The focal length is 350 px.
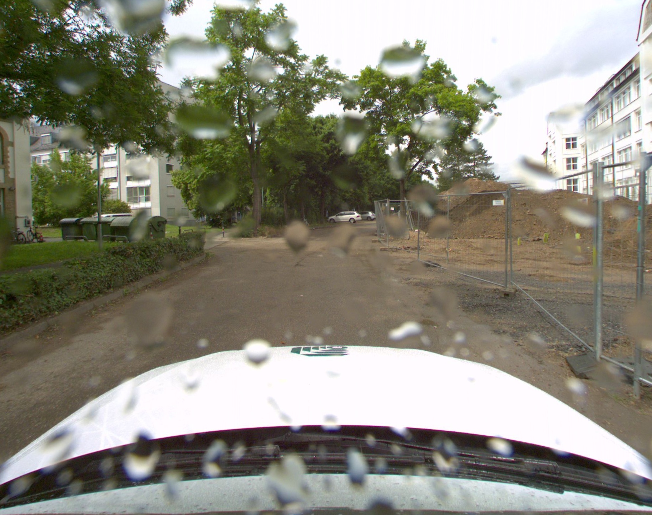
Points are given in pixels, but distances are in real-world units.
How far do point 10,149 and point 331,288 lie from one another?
23.3 metres

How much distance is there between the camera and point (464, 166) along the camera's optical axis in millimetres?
75766

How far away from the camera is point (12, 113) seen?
15.4 feet

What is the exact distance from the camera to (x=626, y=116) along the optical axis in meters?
45.7

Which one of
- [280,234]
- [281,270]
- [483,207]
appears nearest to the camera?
[281,270]

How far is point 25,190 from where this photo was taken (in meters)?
20.1

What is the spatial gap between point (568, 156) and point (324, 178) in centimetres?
5778

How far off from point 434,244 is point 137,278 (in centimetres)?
1136

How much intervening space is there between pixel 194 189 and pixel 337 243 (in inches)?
883

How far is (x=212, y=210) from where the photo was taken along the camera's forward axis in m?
34.3

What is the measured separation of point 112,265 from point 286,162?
48.3ft

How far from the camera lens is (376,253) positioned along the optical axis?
12.6 m

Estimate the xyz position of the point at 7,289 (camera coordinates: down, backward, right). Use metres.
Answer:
(0.38, -4.17, -3.88)

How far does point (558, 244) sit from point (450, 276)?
802 centimetres

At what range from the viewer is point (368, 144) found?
2478 centimetres

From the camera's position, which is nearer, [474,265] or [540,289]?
[540,289]

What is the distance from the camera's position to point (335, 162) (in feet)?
105

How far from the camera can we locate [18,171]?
64.3 ft

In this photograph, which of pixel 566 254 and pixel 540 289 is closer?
pixel 540 289

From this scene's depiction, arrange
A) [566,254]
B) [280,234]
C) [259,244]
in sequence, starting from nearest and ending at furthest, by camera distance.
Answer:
[566,254] < [259,244] < [280,234]

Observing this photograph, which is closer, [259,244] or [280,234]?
[259,244]

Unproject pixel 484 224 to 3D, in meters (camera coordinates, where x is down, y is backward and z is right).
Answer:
(-1.67, -17.54, 7.92)

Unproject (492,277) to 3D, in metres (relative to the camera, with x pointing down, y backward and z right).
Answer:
(0.44, -8.42, 3.91)
